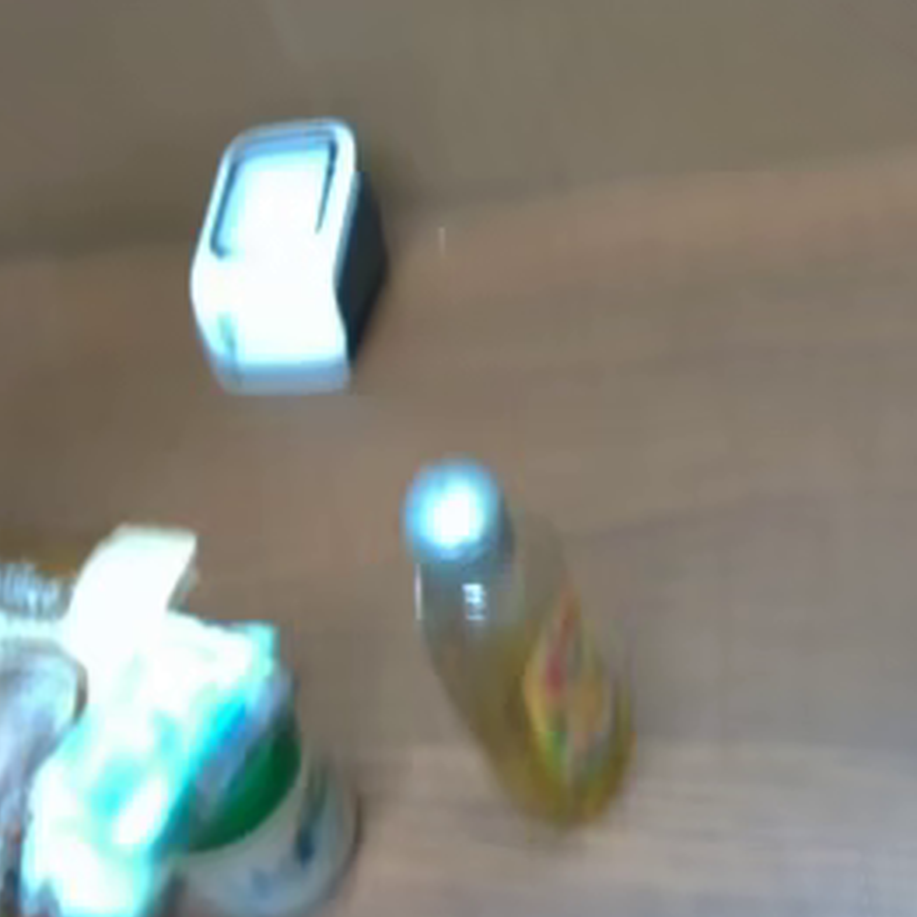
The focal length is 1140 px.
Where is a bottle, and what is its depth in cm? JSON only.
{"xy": [519, 666], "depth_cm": 36.2}
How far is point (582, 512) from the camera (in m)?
0.527
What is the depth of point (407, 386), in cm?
62.2
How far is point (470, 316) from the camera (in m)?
0.649
